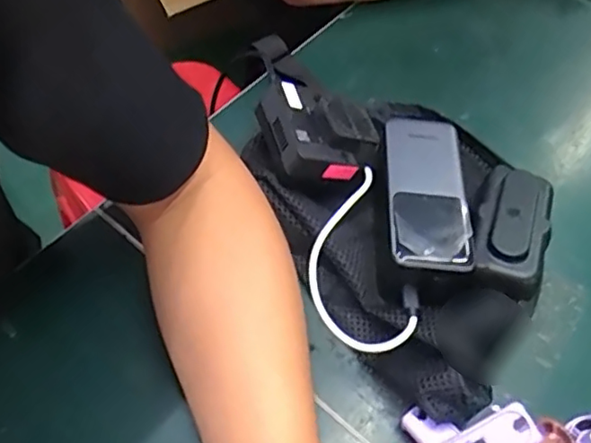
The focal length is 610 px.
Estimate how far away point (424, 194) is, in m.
0.404
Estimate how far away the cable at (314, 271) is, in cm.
41.0
